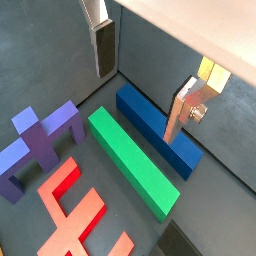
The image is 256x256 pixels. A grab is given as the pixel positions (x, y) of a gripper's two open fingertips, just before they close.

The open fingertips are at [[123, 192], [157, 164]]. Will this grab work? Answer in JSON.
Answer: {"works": true}

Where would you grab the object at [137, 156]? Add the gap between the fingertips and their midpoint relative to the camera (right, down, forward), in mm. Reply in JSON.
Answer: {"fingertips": [[115, 187], [144, 145]], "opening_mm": 88, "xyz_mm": [12, 52, 302]}

